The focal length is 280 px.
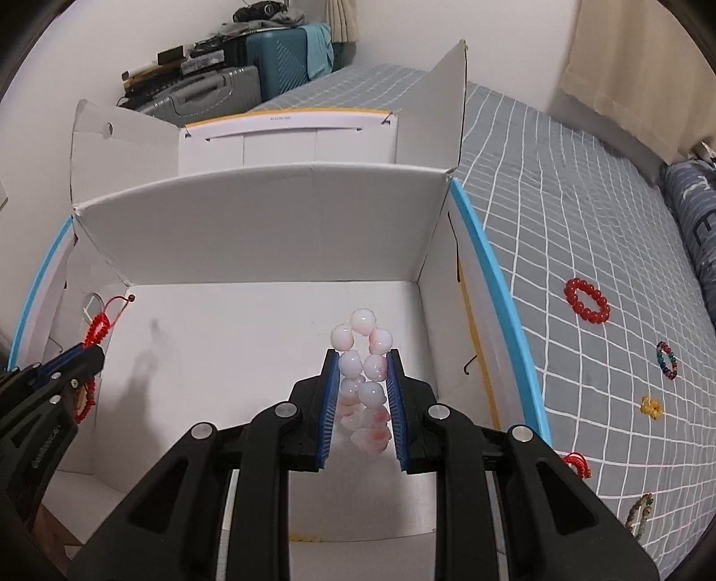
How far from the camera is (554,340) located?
0.770 ft

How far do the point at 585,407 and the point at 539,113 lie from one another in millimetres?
1047

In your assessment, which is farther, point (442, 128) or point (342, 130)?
point (342, 130)

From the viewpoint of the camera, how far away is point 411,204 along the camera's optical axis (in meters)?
0.19

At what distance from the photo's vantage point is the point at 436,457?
0.199ft

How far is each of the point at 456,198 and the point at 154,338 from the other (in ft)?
0.92

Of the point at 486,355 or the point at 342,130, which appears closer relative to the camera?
the point at 486,355

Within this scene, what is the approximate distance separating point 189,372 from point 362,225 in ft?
0.62

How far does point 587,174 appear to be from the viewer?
1.826ft

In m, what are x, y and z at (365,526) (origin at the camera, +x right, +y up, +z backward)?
(0.000, -0.164, -0.140)

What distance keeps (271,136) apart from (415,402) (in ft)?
1.31

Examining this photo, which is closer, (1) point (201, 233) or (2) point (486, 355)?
(2) point (486, 355)

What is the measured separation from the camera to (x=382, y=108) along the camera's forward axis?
0.63 metres

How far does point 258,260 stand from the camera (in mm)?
225

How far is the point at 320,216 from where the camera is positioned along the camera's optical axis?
0.19 m

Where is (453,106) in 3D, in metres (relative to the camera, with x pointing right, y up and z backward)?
(0.066, 0.139, -0.166)

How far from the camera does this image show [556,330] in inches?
9.58

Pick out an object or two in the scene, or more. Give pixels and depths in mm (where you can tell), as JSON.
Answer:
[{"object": "grey checked bedspread", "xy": [582, 201], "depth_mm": 458}, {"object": "red bead bracelet", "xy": [587, 301]}, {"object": "red cord bracelet", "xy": [101, 324]}, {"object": "brownish bead bracelet", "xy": [640, 514]}, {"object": "multicoloured bead bracelet", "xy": [667, 360]}, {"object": "pink-white bead bracelet", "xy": [364, 367]}]
